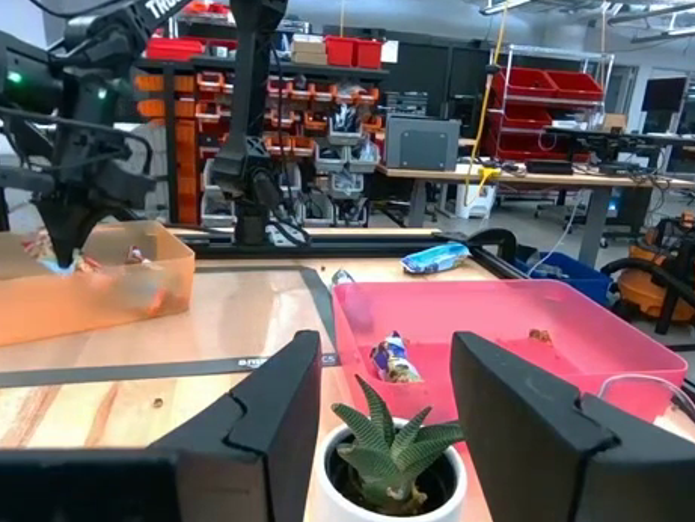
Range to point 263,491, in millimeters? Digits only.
55
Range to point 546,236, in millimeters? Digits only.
3936
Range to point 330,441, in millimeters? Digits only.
252
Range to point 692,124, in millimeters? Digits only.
5075
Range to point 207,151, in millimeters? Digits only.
2470
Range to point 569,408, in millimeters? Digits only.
69
